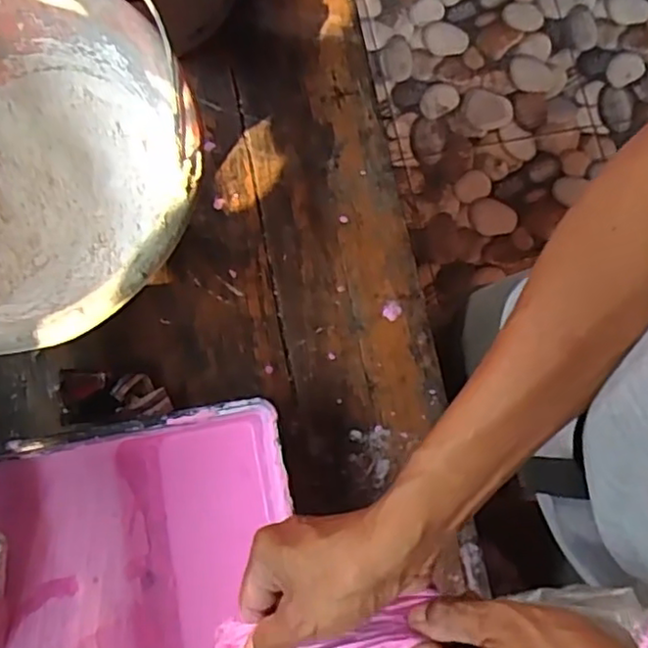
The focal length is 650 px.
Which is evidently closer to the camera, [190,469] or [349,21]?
[190,469]

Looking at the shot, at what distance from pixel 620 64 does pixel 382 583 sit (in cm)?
149.1

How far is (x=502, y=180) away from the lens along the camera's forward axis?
1.41 metres

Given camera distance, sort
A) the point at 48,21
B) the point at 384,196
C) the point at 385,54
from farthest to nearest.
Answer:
1. the point at 385,54
2. the point at 384,196
3. the point at 48,21

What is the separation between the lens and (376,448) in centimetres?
52.0

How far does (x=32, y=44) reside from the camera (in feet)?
1.46

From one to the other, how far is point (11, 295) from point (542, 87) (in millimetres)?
1305

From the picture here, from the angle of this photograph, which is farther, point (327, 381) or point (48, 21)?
point (327, 381)

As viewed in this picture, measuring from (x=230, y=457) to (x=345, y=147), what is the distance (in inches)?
10.98

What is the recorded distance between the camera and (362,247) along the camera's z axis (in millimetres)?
554

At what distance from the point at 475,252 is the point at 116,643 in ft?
3.60

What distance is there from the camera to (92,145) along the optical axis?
47.7cm

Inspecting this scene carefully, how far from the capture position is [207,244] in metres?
0.54

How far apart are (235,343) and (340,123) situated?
21.2 cm

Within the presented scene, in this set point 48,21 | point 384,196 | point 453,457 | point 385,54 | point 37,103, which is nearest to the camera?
point 453,457

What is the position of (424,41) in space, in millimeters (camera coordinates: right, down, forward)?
(210, -608, 1450)

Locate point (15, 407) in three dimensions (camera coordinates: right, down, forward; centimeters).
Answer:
(-24.6, 6.6, 49.7)

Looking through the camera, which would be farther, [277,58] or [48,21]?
[277,58]

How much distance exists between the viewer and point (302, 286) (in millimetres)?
541

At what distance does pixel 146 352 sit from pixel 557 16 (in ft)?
4.50

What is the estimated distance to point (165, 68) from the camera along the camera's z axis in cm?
38.8

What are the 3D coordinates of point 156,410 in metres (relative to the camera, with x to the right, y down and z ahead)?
(-0.128, 0.066, 0.485)

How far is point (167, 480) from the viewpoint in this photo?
0.48m
